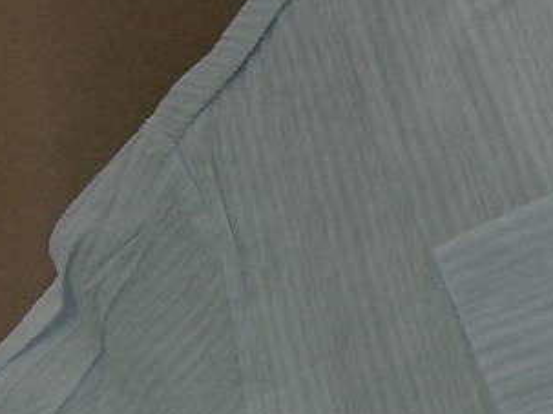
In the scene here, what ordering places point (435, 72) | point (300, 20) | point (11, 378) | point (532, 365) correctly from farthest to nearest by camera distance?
point (11, 378), point (300, 20), point (435, 72), point (532, 365)

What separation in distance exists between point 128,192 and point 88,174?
23 millimetres

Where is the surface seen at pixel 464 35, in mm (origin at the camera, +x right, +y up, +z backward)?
(65, 59, -290)

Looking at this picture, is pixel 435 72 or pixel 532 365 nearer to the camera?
pixel 532 365

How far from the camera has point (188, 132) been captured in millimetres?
337

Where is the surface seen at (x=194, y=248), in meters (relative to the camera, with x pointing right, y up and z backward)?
(-0.031, -0.016, -0.328)

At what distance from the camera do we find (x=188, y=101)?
33.9 cm

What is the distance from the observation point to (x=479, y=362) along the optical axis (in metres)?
0.27

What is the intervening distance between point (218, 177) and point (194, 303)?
4.9cm

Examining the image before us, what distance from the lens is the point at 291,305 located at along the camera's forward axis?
30.6 cm

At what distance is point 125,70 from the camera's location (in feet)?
1.17

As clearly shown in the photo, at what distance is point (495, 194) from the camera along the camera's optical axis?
0.28 meters

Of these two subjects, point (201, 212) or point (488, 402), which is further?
point (201, 212)

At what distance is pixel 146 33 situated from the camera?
0.35 meters

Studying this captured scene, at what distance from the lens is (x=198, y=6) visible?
0.34 meters

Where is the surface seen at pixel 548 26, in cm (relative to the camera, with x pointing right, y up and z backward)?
(9.0, 6.0, -27.8)

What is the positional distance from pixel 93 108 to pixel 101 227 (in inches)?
1.99

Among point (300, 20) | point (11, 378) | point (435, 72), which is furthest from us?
point (11, 378)

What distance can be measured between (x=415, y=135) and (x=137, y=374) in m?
0.14

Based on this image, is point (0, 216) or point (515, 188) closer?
point (515, 188)

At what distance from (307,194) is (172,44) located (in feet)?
0.29

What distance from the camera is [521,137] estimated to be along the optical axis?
275mm

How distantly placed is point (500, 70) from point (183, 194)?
13.0 cm
